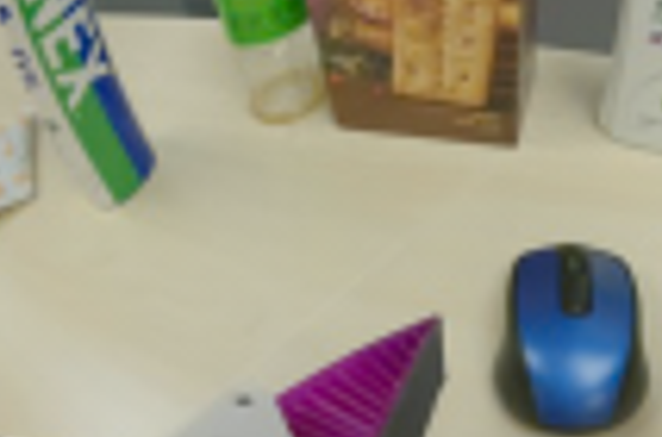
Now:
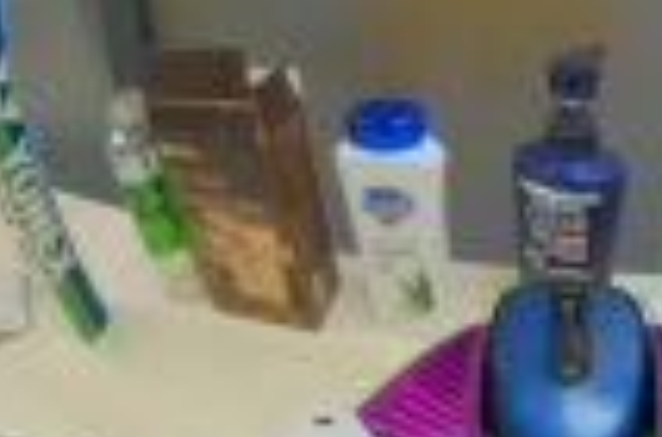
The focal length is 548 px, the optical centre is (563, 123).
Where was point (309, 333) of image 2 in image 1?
[502, 150]
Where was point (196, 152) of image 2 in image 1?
out of view
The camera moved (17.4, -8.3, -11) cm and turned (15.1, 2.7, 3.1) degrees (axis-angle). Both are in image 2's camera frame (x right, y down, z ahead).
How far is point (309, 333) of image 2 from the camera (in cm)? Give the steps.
Same point in image 1: (502, 150)
Lens distortion: too large to triangulate
Estimated depth ≈ 41.6 cm
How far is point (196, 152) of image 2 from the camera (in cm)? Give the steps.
Same point in image 1: out of view, so can't triangulate
Estimated depth ≈ 33.9 cm
